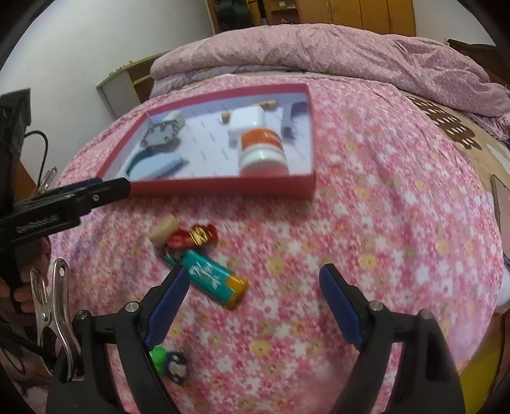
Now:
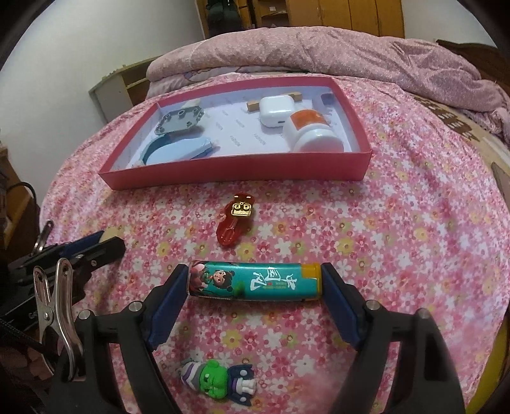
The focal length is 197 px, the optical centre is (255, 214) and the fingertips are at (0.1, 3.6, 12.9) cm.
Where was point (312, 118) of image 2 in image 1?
[258, 138]
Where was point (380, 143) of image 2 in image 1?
[346, 156]
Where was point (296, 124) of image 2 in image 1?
[243, 146]
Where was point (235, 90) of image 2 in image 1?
[215, 100]
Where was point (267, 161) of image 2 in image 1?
[214, 183]
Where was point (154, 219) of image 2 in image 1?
[131, 226]
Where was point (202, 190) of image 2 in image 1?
[168, 203]
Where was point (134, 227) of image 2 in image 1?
[117, 231]
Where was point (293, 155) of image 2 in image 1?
[233, 178]
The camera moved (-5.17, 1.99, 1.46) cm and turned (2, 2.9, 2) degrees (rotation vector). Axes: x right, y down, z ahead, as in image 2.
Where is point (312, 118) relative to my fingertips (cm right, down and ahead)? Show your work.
In image 1: (258, 138)
Lens distortion: too large to triangulate
Depth ~ 13.5 cm
Right of the camera ~ 4.5 cm
Down from the camera ~ -7.5 cm
From the fingertips = (right, down, depth) - fingertips = (4.5, -7.5, 13.5) - (0.1, 3.6, 12.9) = (4.4, -11.1, 0.6) cm
Between the fingers? no
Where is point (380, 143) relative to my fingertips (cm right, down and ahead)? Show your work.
In image 1: (346, 156)
Lens distortion: too large to triangulate
Depth ~ 16.7 cm
Right of the camera ~ 13.2 cm
Down from the camera ~ -7.4 cm
From the fingertips = (right, down, depth) - fingertips = (13.2, -7.4, 16.7) - (0.1, 3.6, 12.9) = (13.1, -11.0, 3.8) cm
Between the fingers? no
